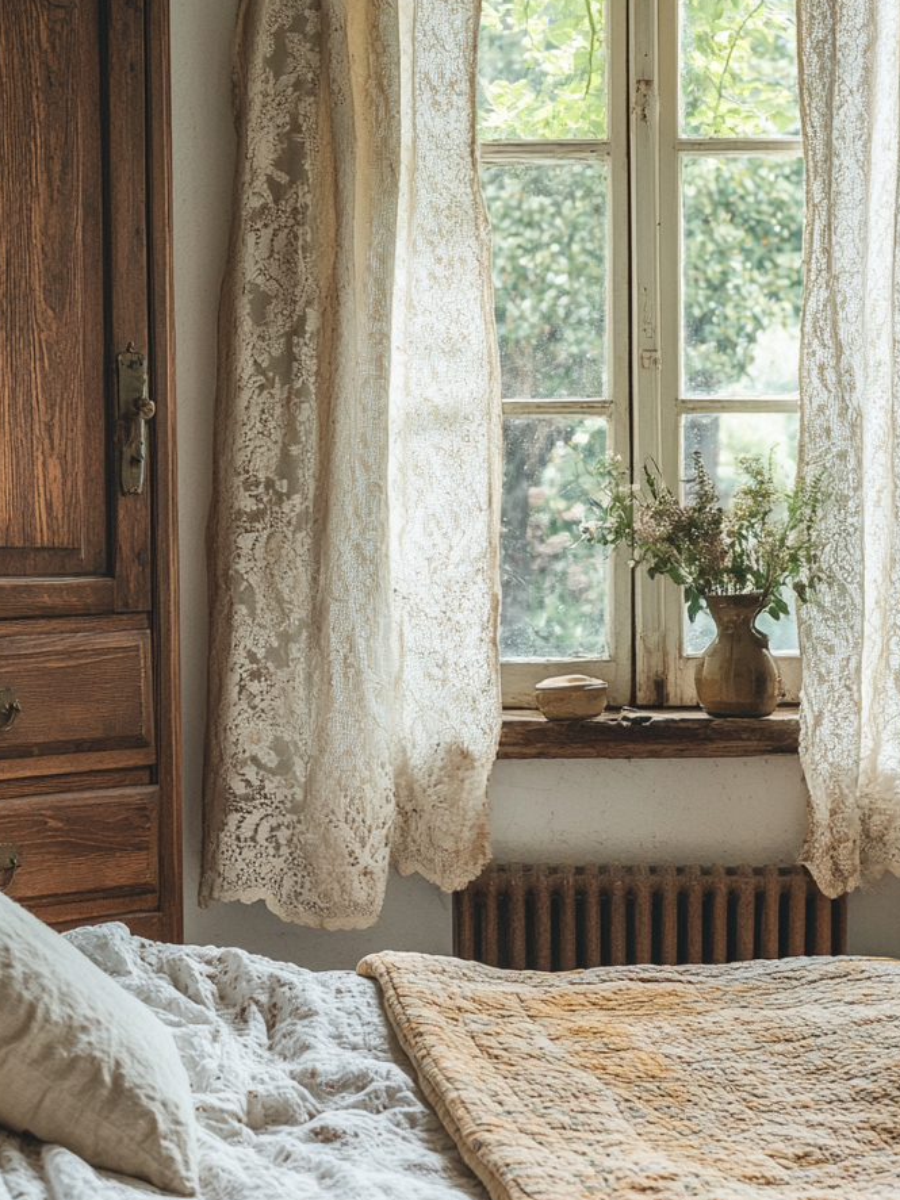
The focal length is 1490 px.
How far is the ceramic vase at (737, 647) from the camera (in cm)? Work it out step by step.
Opposite edges: (737, 593), (737, 717)
Actual span ~ 23.0 cm
Span in the image = 717 - 593 = 124 px
Distance from the camera = focal length * actual span / span in the image = 1490 * 23.0 / 124 = 276.4 cm
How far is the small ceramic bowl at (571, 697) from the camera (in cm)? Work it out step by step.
Opposite edges: (536, 700), (607, 692)
Actual span ~ 13.3 cm
Span in the image = sqrt((607 - 536)**2 + (700 - 692)**2) = 71 px
Distance from the camera = focal length * actual span / span in the image = 1490 * 13.3 / 71 = 279.1 cm
